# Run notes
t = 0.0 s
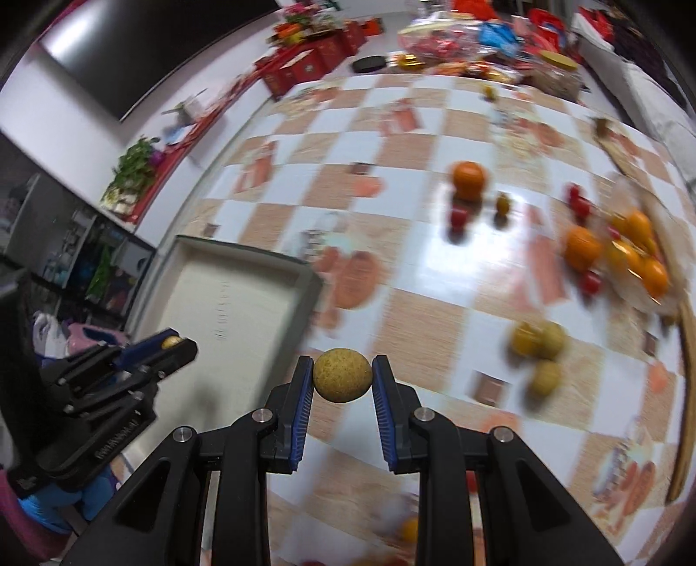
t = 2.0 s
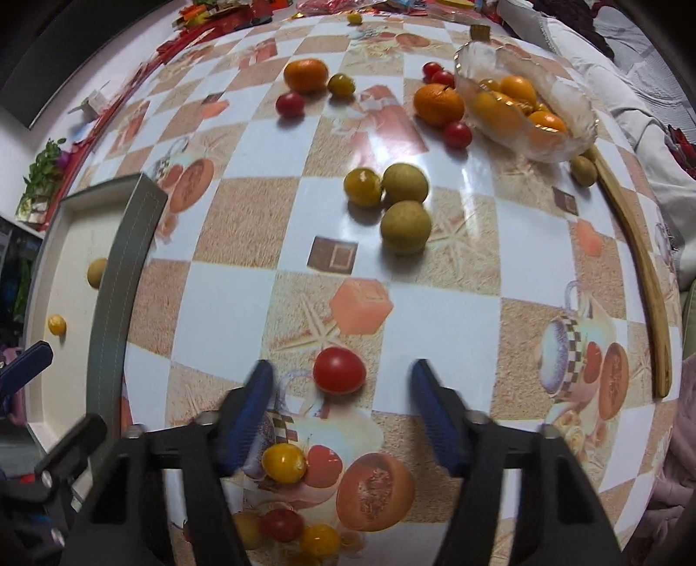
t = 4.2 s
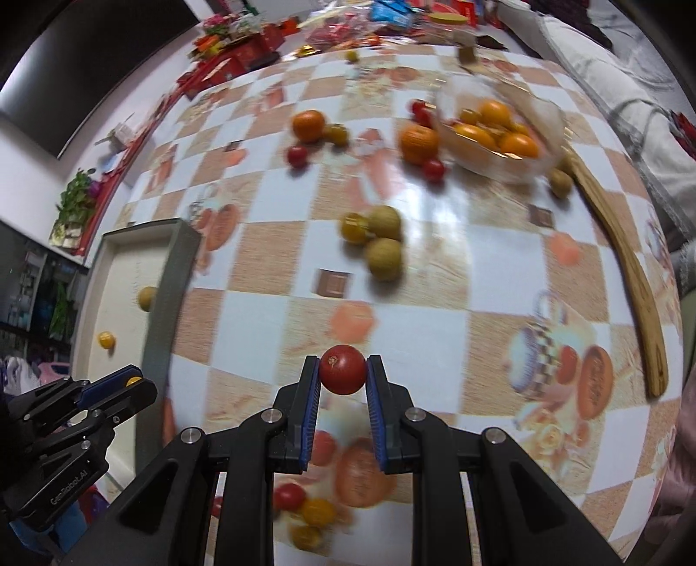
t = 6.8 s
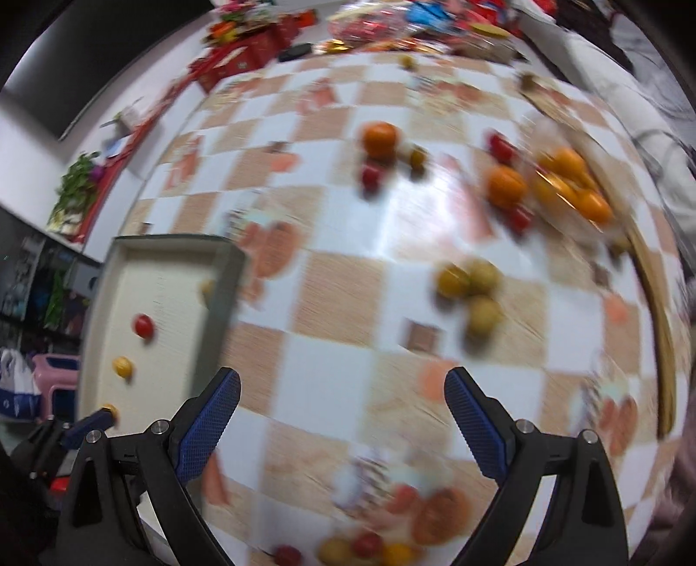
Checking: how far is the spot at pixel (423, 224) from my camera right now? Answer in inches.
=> 8 in.
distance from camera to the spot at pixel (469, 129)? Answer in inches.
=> 8 in.
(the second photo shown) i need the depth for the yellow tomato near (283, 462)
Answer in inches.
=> 4 in.
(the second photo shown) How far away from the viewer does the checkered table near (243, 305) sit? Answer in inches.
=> 6 in.
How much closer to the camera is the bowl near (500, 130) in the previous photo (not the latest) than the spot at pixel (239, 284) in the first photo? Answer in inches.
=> 4 in.
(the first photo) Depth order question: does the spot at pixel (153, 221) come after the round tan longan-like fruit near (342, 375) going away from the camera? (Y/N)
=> Y.
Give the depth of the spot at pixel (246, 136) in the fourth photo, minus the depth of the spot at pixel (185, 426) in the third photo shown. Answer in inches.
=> 4 in.
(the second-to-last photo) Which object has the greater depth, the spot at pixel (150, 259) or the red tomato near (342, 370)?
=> The spot at pixel (150, 259).
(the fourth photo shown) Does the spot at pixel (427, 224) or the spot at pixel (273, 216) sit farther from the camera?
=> The spot at pixel (273, 216).
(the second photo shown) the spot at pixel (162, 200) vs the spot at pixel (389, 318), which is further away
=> The spot at pixel (162, 200).
